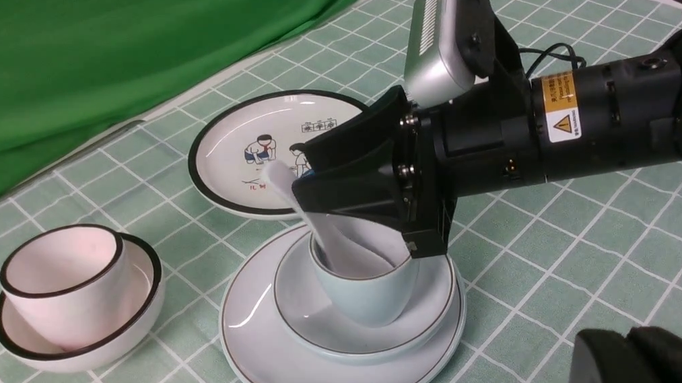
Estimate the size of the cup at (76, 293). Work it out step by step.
Real span ≈ 8.6 cm
Edge pixels: (46, 232), (100, 339)
Span in pixels = √((100 − 46)² + (339 − 232)²) = 120 px
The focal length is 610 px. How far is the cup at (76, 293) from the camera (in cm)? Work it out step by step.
Distance = focal length × real span / span in pixels = 610 × 8.6 / 120 = 43.7 cm
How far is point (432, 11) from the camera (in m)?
0.294
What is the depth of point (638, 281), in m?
0.474
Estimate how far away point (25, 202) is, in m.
0.572
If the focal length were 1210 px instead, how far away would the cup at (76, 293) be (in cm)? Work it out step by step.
Distance = focal length × real span / span in pixels = 1210 × 8.6 / 120 = 86.7 cm
